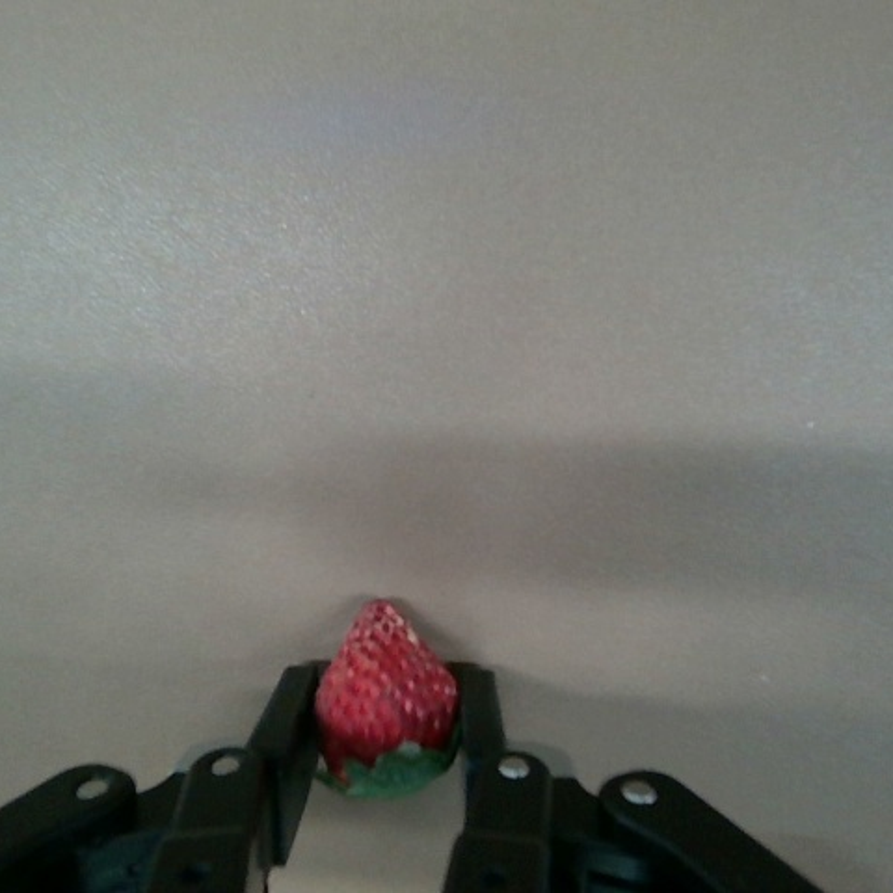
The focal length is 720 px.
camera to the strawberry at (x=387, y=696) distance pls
The camera is 13.7 cm from the strawberry at (x=387, y=696).

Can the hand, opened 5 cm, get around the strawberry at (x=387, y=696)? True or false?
True

